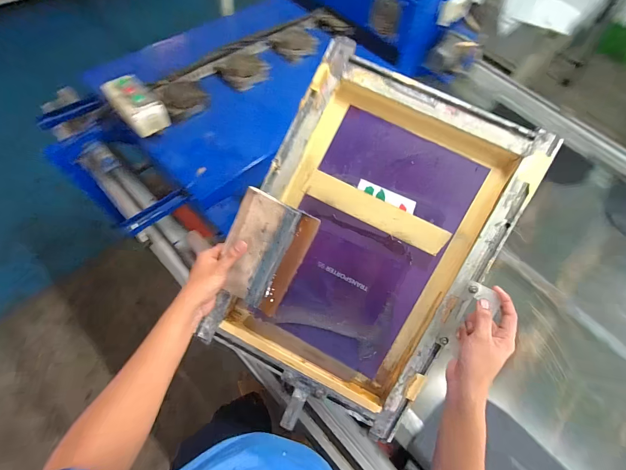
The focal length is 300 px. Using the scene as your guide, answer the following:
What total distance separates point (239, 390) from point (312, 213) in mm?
1039

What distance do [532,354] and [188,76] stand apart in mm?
1175

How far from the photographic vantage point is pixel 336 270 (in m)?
0.54

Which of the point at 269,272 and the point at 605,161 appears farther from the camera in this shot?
the point at 605,161

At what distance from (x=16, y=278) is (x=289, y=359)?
5.478 feet

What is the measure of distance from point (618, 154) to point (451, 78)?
24.80 inches

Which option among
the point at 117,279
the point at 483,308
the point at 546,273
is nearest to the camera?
the point at 483,308

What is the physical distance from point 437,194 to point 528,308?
52.7cm

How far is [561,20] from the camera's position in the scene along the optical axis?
147.9 cm

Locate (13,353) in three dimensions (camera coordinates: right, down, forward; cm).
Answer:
(-120.7, 47.8, 119.5)

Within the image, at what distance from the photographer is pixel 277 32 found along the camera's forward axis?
974 millimetres

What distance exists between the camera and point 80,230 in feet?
4.61

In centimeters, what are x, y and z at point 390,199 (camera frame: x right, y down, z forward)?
(13.4, -6.1, 51.3)

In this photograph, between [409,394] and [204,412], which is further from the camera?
[204,412]

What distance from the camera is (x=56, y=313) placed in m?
1.29

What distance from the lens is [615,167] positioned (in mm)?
1049

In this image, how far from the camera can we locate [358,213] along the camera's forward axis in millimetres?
524

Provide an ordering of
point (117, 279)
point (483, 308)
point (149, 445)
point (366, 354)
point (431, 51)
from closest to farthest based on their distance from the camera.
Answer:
point (483, 308)
point (366, 354)
point (431, 51)
point (149, 445)
point (117, 279)

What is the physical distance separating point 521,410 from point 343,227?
647mm

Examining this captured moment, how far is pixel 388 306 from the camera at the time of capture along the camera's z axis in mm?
526

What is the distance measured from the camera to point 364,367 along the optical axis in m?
0.53

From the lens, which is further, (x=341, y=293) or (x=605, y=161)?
(x=605, y=161)

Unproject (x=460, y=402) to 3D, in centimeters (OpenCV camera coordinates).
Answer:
(19.2, 21.9, 38.6)
